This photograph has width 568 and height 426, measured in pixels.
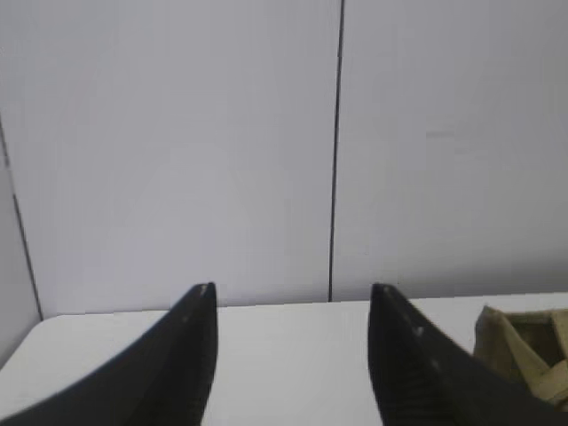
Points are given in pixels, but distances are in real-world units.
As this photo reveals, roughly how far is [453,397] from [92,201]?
54.5 cm

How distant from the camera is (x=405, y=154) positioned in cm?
55.7

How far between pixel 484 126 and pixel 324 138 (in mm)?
202

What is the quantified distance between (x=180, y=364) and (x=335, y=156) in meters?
0.480

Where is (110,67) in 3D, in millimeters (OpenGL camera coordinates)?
(-193, 146, -490)

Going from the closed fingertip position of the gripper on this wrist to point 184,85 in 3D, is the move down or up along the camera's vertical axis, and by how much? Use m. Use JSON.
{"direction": "up", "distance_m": 0.161}

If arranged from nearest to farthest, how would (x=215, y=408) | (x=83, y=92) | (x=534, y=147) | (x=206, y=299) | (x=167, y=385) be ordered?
(x=167, y=385) < (x=206, y=299) < (x=215, y=408) < (x=83, y=92) < (x=534, y=147)

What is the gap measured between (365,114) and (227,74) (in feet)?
0.564

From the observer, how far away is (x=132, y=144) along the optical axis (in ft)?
1.717

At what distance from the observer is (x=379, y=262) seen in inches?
24.06

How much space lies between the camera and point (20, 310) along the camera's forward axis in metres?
0.543

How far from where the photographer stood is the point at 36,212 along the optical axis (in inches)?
21.45

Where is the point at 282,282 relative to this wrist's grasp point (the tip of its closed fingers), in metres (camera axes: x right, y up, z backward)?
(-0.004, -0.086, -0.489)

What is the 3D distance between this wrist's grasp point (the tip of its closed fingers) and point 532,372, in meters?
0.187

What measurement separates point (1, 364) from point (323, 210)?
42.1 centimetres

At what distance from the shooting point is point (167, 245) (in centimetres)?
57.6

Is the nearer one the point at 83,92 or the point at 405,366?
the point at 405,366

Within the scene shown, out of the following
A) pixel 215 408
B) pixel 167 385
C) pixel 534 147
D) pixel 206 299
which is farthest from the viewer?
pixel 534 147

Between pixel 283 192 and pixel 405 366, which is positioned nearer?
pixel 405 366

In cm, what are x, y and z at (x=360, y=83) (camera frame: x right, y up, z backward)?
(9.1, 13.6, -52.0)

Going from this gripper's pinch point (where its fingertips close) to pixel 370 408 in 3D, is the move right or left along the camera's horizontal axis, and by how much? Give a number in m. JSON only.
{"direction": "right", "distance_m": 0.082}

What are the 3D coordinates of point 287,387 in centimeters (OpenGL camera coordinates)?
(0.3, -19.6, -45.6)

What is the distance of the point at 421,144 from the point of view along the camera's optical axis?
0.554m

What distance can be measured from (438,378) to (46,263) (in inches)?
23.61

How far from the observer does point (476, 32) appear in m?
0.510

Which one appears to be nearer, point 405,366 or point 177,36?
point 405,366

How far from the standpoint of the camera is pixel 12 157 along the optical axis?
518 millimetres
